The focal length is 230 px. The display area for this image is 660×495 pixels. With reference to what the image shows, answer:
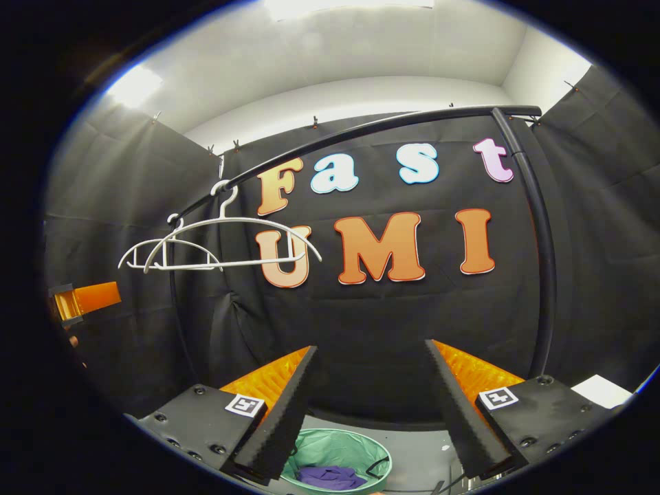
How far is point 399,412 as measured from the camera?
0.838m

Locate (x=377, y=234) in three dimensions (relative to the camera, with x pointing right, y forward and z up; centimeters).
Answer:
(20.1, 91.5, 6.5)

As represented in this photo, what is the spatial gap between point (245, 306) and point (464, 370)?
47.94 inches

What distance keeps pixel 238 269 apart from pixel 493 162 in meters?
1.462

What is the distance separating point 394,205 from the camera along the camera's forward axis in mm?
909

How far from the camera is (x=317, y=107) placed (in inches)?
66.07

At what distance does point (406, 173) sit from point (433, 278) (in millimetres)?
545

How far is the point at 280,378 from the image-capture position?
3.95 inches

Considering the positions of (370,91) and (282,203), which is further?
(370,91)

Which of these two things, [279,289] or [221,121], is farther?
[221,121]

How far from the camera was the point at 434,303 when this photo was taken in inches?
32.33

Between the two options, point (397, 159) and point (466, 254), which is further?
point (397, 159)

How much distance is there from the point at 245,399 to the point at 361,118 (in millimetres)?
1371

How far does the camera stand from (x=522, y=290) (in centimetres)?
68.5

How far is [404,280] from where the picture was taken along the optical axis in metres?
0.862

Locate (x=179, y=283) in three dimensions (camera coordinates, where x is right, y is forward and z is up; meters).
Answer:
(-0.730, 0.859, -0.182)

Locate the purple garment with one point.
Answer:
[324,476]

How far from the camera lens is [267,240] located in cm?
109.6
